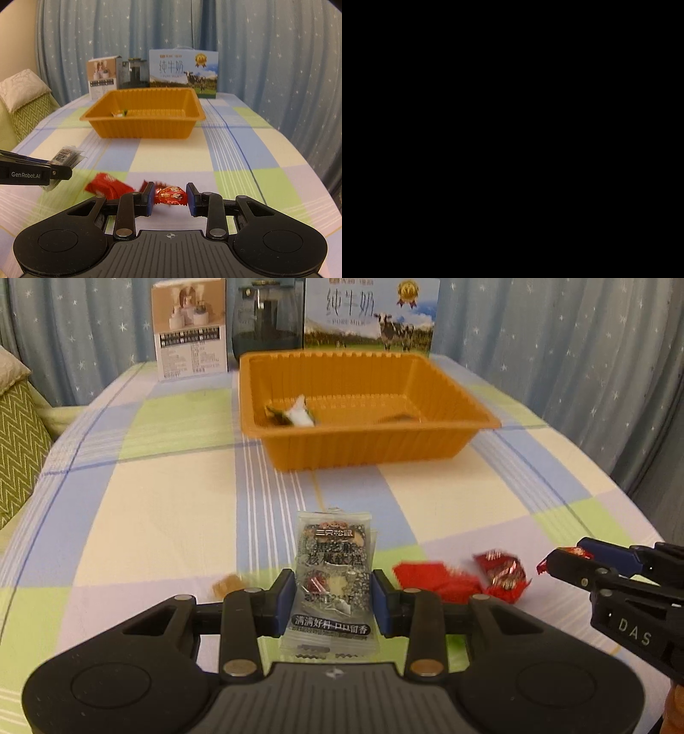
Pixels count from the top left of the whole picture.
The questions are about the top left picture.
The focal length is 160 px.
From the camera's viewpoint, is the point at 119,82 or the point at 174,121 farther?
the point at 119,82

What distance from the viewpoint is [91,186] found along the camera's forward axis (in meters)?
0.193

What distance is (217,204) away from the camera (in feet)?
0.264

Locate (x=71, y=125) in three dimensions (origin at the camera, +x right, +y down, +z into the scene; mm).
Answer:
(-316, -72, 434)

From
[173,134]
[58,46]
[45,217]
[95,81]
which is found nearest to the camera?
[45,217]

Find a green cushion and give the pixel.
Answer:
(23, 111)

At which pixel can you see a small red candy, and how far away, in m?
(171, 195), 0.131 m

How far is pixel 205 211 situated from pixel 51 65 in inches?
65.55

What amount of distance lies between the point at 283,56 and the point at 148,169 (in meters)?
0.855

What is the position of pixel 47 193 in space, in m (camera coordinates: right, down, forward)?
(-0.217, 0.080, 0.210)

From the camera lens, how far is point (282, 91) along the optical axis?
0.667m

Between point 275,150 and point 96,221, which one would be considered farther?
point 275,150

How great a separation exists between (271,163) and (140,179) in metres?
0.262

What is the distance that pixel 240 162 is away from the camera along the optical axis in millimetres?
292

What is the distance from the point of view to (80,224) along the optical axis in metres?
0.057

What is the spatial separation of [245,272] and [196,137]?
0.347 metres

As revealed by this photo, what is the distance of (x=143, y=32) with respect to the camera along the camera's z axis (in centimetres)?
74.2

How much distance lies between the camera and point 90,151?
1.053ft

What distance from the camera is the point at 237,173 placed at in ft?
0.871
